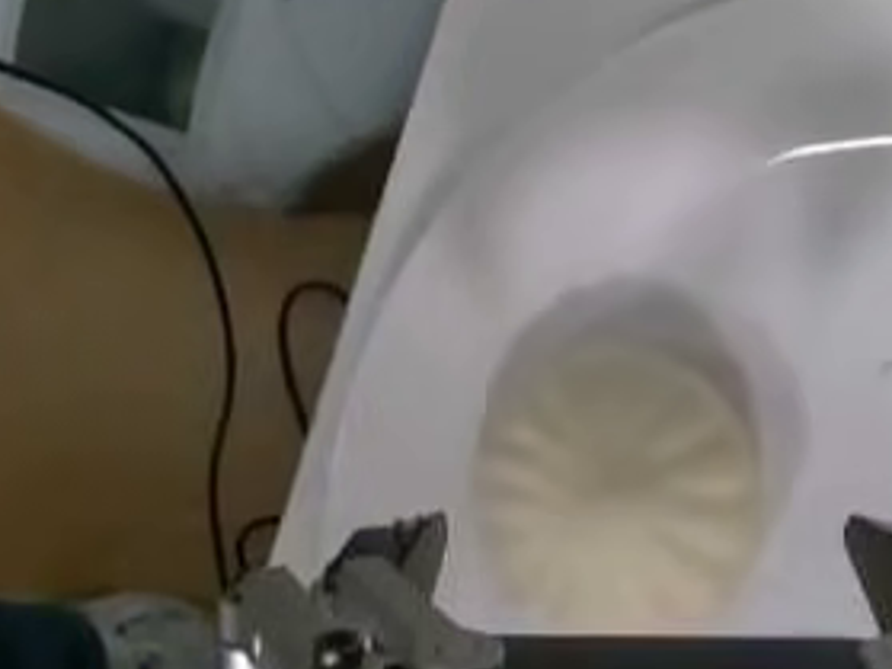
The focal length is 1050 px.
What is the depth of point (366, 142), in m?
0.882
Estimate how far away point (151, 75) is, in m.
0.880
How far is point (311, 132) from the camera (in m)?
0.874
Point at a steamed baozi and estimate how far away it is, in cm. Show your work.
Position in the image: (618, 456)
Edge pixels: (474, 488), (759, 488)
Span in the image = 759 - 474 = 285 px
Physical span ≈ 7.3 cm
Depth = focal length * physical span / span in the image = 1050 * 7.3 / 285 = 26.9 cm
